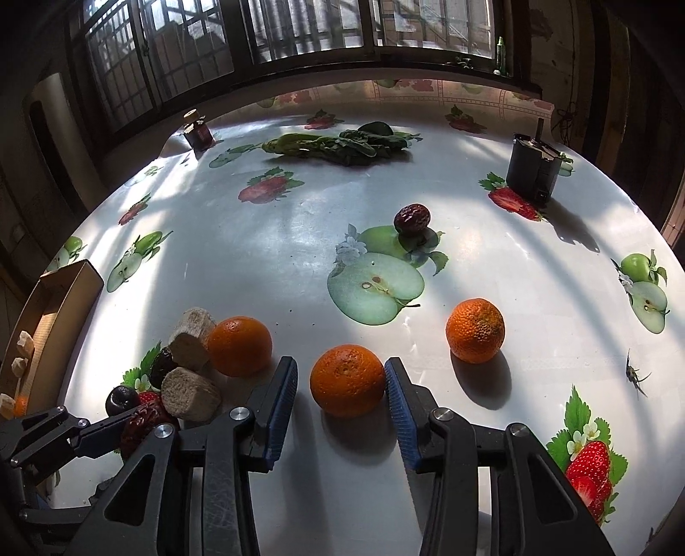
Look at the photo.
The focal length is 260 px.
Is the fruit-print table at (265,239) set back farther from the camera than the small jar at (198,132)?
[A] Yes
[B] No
B
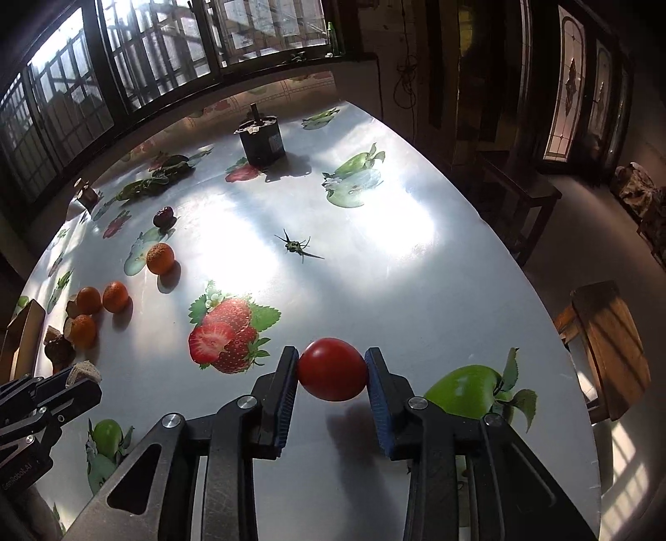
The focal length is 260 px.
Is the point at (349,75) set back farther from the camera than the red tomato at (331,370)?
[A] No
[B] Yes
B
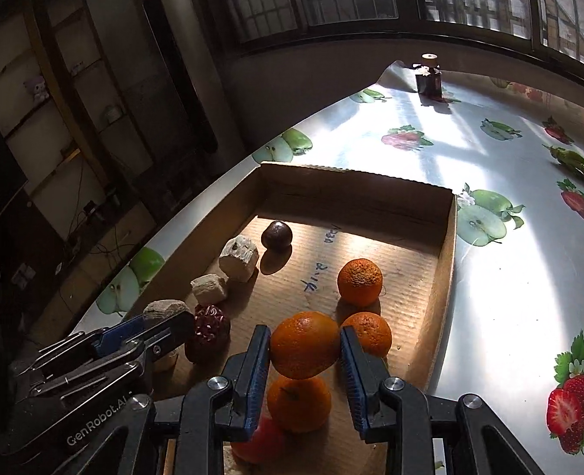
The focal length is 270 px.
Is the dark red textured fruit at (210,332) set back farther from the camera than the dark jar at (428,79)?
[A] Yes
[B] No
B
